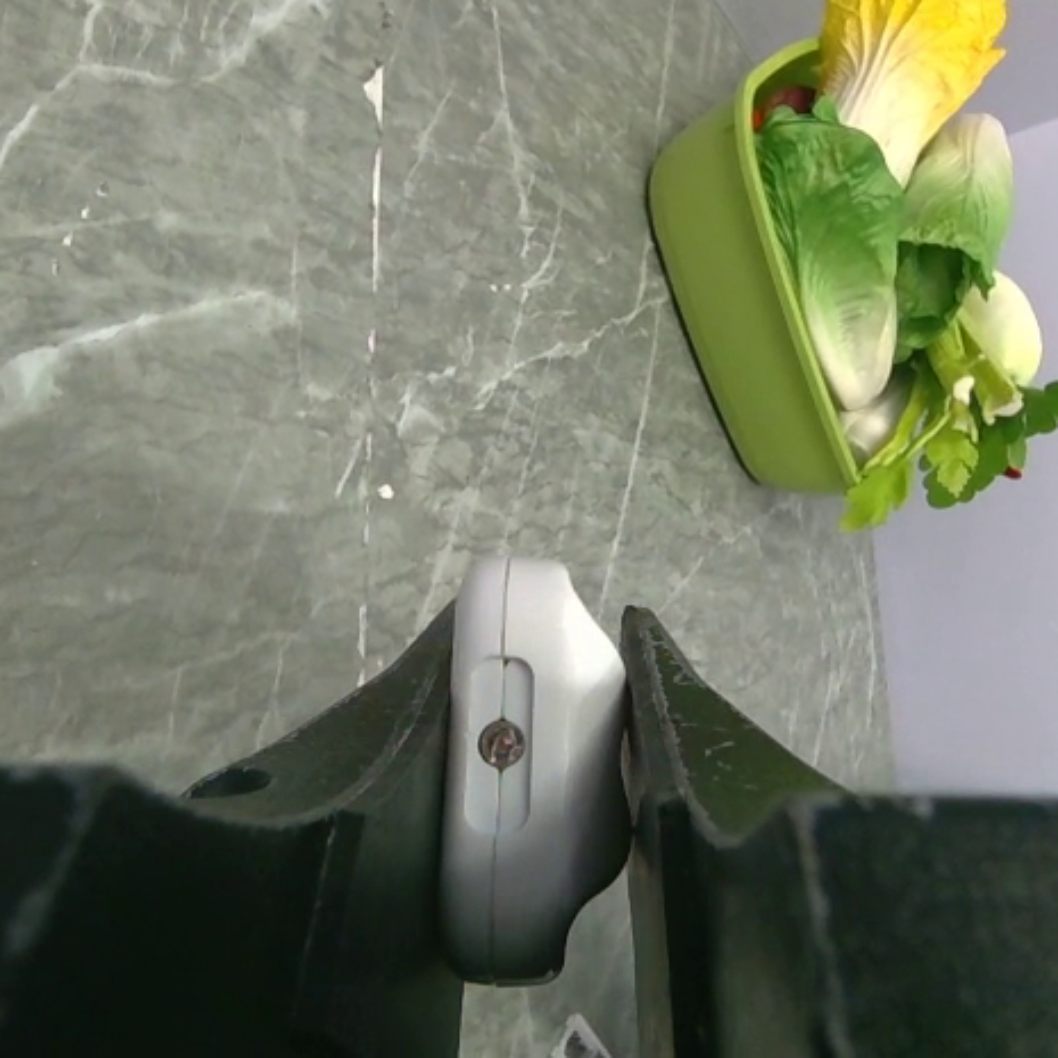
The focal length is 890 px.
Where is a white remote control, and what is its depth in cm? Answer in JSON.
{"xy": [538, 820], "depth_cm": 4.1}
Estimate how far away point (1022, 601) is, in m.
0.77
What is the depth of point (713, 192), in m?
0.49
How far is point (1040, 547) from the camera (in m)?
0.77
